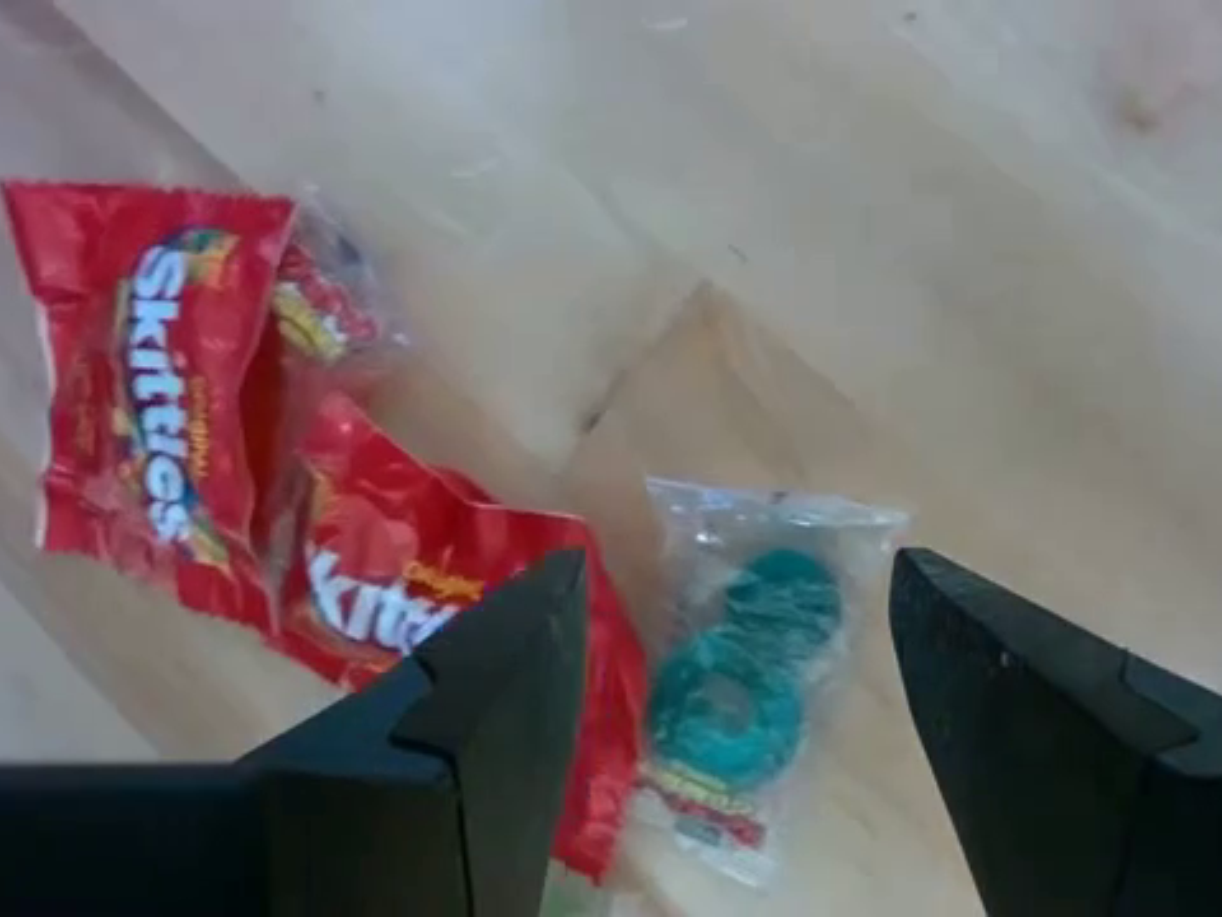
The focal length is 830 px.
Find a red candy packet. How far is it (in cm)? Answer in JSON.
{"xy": [146, 258], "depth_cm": 15.9}
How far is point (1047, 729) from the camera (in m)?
0.073
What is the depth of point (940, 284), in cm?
12.0
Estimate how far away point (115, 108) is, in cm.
16.8
